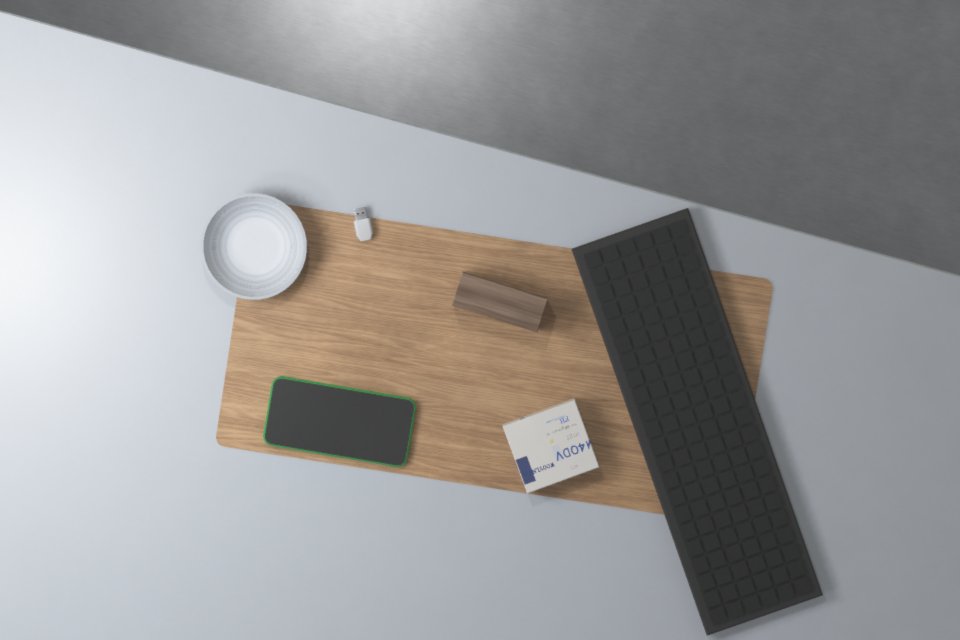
What's the z-distance of the box at (550, 445) from the camera? Roughly is fine.
273cm.
Distance of the keyboard at (697, 421) from the lens? Roughly is fine.
274cm.
For the surface at (509, 86) and the surface at (106, 472), which is farther from the camera?
The surface at (509, 86).
